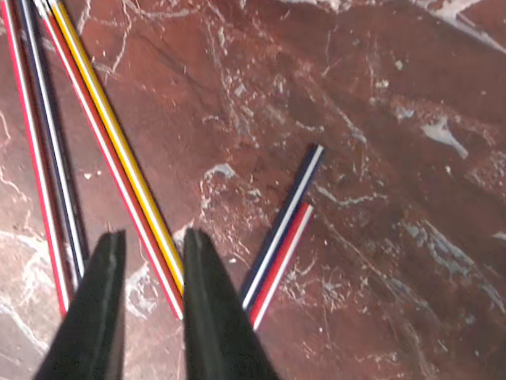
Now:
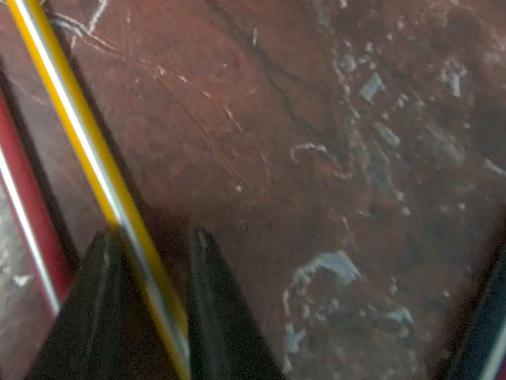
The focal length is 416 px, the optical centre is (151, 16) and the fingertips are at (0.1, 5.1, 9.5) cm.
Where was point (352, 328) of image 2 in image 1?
[232, 197]
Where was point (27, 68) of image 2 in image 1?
[85, 88]
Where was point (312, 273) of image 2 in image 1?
[213, 173]
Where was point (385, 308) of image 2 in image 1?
[247, 189]
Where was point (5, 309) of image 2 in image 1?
[82, 187]
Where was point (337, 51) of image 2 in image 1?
[223, 74]
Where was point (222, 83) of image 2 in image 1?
[171, 91]
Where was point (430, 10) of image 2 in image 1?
[268, 53]
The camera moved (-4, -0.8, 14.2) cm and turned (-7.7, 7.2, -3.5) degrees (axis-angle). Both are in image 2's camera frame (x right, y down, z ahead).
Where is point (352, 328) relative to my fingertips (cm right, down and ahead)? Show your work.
In image 1: (232, 197)
Lens distortion: small
Without the rotation = (232, 197) rotated by (7.7, -7.2, 3.5) degrees = (167, 134)
Shift in y = 134 − 328 = -194 px
Pixels from centre = 134 − 16 = 118 px
Depth = (focal length × move down − pixels from centre × move ahead) ÷ shift = (416 × (-0.8) − 118 × 14.2) ÷ (-194) = (-332.8 − 1675.6) ÷ (-194) = -2008.4 ÷ (-194) = 10.4 cm
Right of the camera ≈ 5.0 cm
Down from the camera ≈ 7.3 cm
Offset = (right, down, depth) − fingertips = (5.0, 7.3, 10.4) − (0.1, 5.1, 9.5) = (4.9, 2.2, 0.9) cm
Is that point where the fingertips would close? no
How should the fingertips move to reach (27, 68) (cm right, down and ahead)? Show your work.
In image 1: (85, 88)
Lens distortion: small, but non-square pixels can throw off triangulation
Depth ≈ 10.5 cm
Right of the camera = (x − centre x) × depth ÷ focal length = (27 − 151) × 10.5 ÷ 416 = -3.1 cm
Down from the camera = (y − centre y) × depth ÷ focal length = (68 − 16) × 10.5 ÷ 416 = 1.3 cm
Offset = (right, down, depth) − fingertips = (-3.1, 1.3, 10.5) − (0.1, 5.1, 9.5) = (-3.2, -3.8, 1.0) cm
Is that point where the fingertips would close? no
